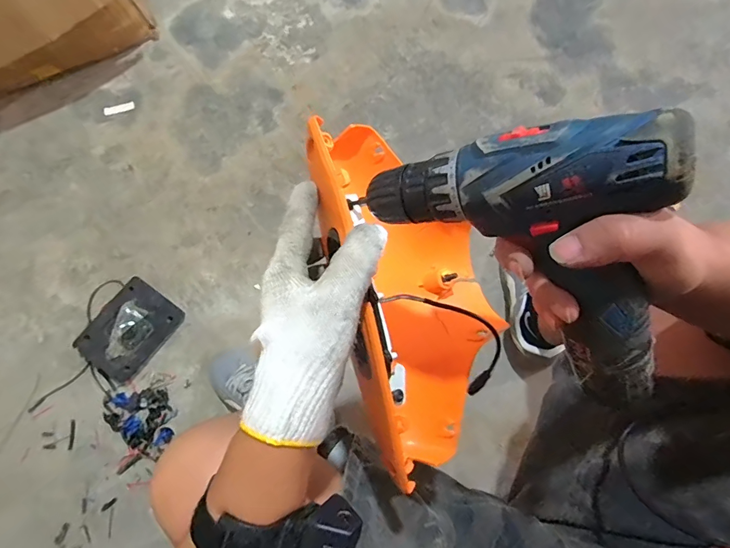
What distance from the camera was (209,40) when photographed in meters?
1.011

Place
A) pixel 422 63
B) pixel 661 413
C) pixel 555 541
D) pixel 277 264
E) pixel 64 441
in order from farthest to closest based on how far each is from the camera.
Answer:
pixel 422 63, pixel 64 441, pixel 555 541, pixel 661 413, pixel 277 264

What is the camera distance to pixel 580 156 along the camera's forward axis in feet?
0.654

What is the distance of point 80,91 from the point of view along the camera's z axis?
1.057m

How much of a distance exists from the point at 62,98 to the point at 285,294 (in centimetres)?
112.6

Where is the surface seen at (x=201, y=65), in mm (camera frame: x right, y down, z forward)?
(-381, -487, 992)

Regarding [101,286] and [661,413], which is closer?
[661,413]

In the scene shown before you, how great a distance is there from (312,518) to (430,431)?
139mm

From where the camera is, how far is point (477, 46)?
997 mm

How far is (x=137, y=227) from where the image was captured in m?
0.910

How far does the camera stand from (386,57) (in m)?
1.001

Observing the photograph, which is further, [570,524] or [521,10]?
[521,10]

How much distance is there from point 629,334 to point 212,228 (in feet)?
2.802

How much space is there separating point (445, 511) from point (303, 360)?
0.306 m

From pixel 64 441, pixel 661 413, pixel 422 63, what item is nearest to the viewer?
pixel 661 413

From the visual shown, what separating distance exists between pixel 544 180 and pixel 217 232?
2.712ft

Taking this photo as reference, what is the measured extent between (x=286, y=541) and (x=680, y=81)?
122.7cm

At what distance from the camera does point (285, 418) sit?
10.13 inches

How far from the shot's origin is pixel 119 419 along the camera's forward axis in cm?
83.3

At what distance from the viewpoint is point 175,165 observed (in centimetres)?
94.3

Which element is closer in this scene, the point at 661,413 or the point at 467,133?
the point at 661,413

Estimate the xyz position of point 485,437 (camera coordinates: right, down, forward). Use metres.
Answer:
(0.236, 0.319, 0.790)

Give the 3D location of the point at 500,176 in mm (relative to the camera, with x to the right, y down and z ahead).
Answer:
(75, -53, 221)
